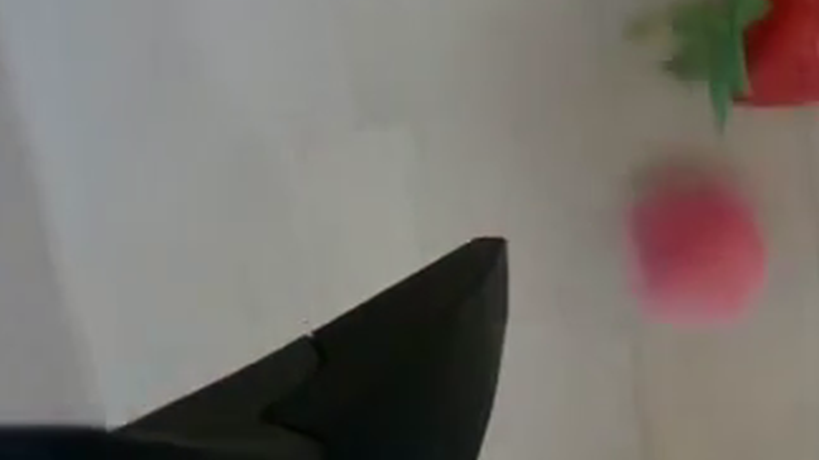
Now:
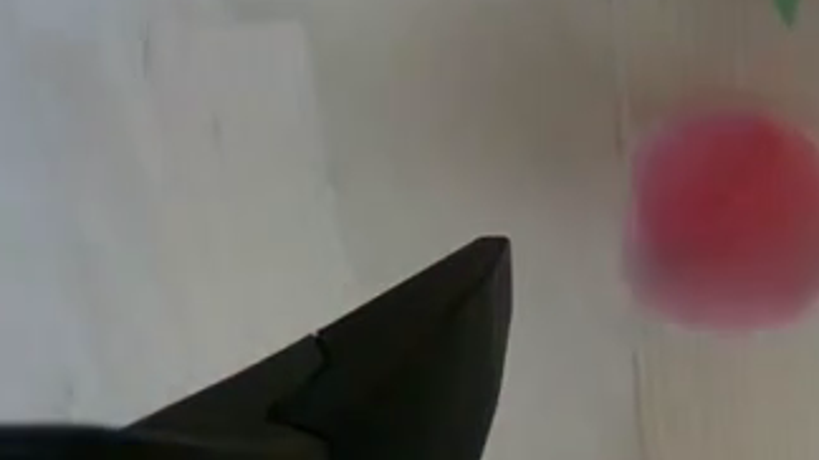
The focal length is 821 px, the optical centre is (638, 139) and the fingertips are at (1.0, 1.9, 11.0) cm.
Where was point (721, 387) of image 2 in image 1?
[693, 361]
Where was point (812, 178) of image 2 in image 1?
[745, 222]
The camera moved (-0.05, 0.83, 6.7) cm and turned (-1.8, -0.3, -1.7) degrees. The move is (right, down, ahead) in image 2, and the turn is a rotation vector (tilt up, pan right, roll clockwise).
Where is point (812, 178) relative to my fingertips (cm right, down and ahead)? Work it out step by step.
Match in image 1: (745, 222)
Lens distortion: small
With the camera's turn undone = (745, 222) rotated by (1.8, 0.3, 1.7) degrees = (747, 199)
Disparity in x = 747 - 812 = -65 px
Pixels from centre = 747 - 638 = 109 px
Depth = (focal length · move right - pixels from centre · move ahead) / disparity = (821 · (-0.05) - 109 · 6.7) / (-65) = (-41.05 - 730.3) / (-65) = -771.35 / (-65) = 11.9 cm
Right of the camera = (x - centre x) · depth / focal length = (812 - 638) · 11.9 / 821 = 2.5 cm
Down from the camera = (y - centre y) · depth / focal length = (178 - 139) · 11.9 / 821 = 0.6 cm
From the fingertips = (right, down, depth) - fingertips = (2.5, 0.6, 11.9) - (1.0, 1.9, 11.0) = (1.5, -1.3, 0.9) cm
Is that point where the fingertips would close? maybe
